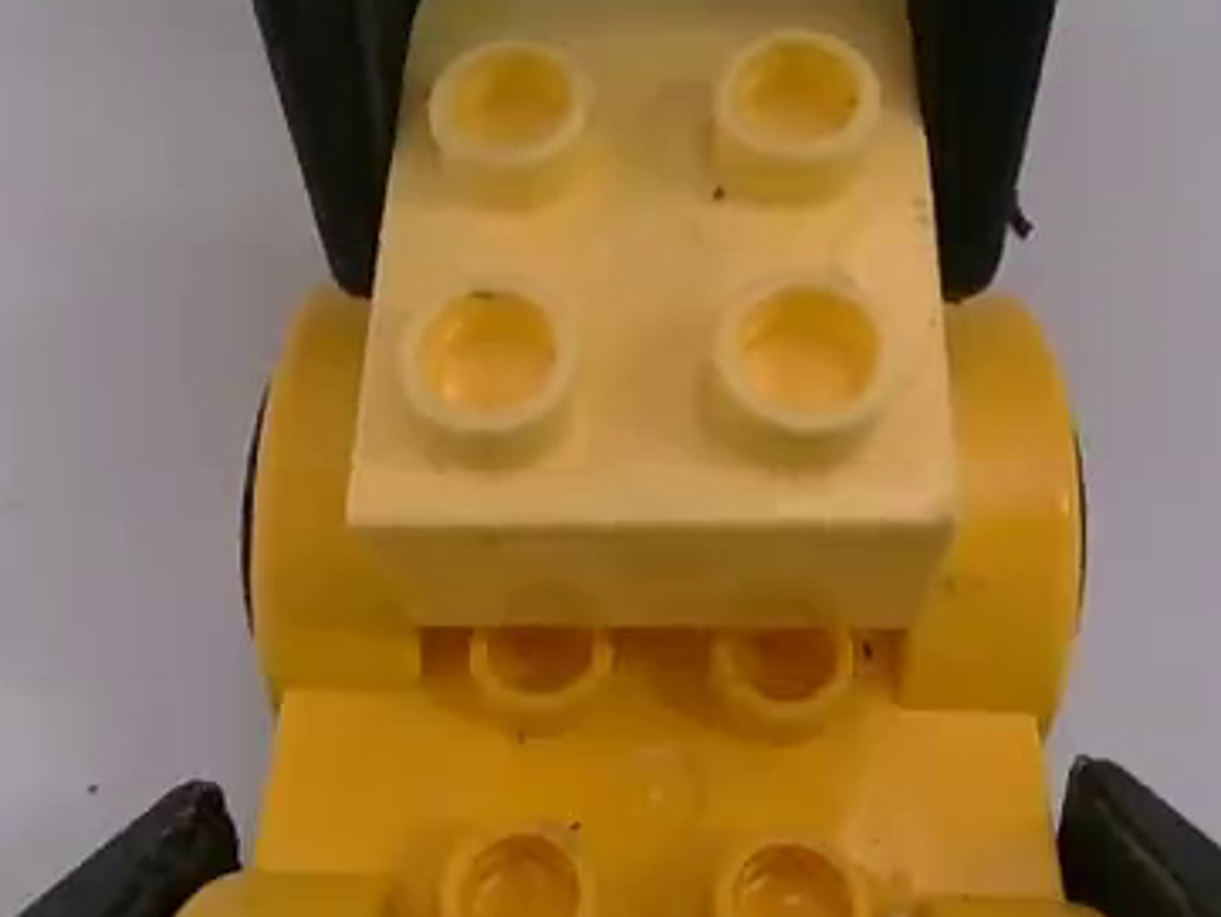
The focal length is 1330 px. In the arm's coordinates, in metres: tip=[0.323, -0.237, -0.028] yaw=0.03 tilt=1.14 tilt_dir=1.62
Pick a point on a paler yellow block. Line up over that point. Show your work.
Paler yellow block: at (651, 356)
Spot straight below the gripper: (644, 844)
Offset right in the image ≈ 0.002 m
Offset up in the image ≈ 0.014 m
Image right, in the arm's axes = (cos(yaw), sin(yaw)) = (cos(0.03), sin(0.03)) = (1.000, 0.030)
Image up, in the arm's axes = (-sin(yaw), cos(yaw)) = (-0.030, 1.000)
Move = offset right × image right + offset up × image up = 0.002 × (1.000, 0.030) + 0.014 × (-0.030, 1.000) = (0.002, 0.014) m
New position = tip + move = (0.323, -0.237) + (0.002, 0.014) = (0.325, -0.223) m
Distance to move = √(0.002² + 0.014²) = 0.014 m
Lined up before moving (within 0.02 m)? 0.014 < 0.02, so yes
